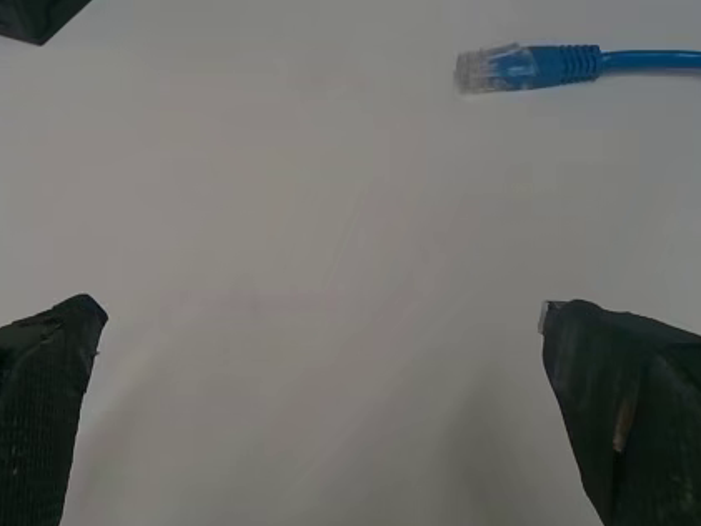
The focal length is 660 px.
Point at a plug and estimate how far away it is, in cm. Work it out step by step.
Pixel: (503, 67)
Edge pixels: (454, 71), (602, 60)
Size in pixels = sqrt((602 - 454)^2 + (71 - 60)^2) = 148 px
Physical size ≈ 4.3 cm
Depth = focal length * physical size / size in pixels = 660 * 4.3 / 148 = 19.2 cm
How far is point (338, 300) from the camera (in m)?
0.162
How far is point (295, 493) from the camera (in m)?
0.132
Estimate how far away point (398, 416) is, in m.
0.141
